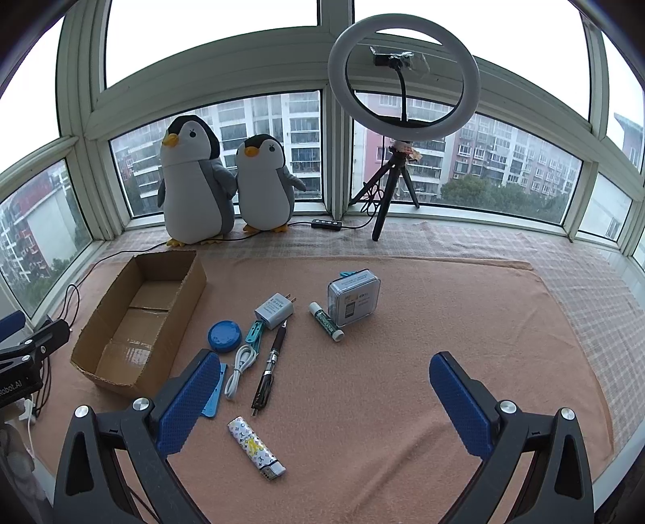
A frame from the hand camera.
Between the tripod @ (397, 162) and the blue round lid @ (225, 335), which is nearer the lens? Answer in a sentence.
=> Between the blue round lid @ (225, 335) and the tripod @ (397, 162), the one closer to the camera is the blue round lid.
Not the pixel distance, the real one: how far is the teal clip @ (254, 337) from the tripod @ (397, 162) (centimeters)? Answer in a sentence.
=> The vector from the teal clip @ (254, 337) to the tripod @ (397, 162) has a length of 43.1 cm.
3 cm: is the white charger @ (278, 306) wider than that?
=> yes
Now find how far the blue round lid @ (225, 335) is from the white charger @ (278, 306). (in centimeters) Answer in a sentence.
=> From the white charger @ (278, 306) to the blue round lid @ (225, 335) it is 8.9 cm.
